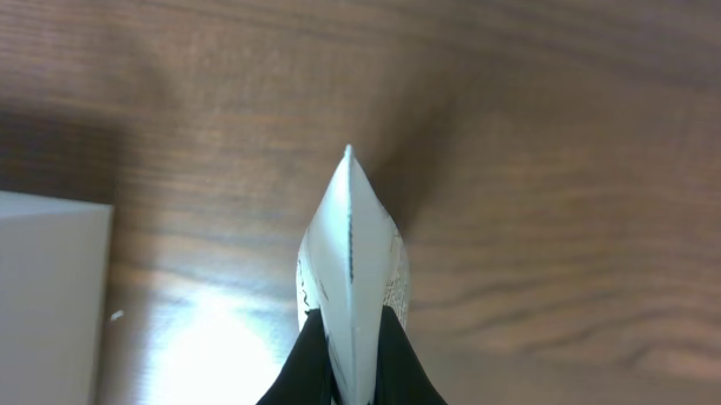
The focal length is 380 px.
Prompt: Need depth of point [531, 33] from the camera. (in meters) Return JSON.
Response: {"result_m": 0.250}

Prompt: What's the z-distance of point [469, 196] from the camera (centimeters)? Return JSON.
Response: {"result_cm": 25.6}

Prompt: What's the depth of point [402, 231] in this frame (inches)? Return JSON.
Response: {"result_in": 10.1}

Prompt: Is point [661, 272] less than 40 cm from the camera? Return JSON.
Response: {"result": true}

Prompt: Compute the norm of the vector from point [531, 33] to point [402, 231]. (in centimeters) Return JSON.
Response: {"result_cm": 15.5}

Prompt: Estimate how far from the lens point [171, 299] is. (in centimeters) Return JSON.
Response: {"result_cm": 25.8}

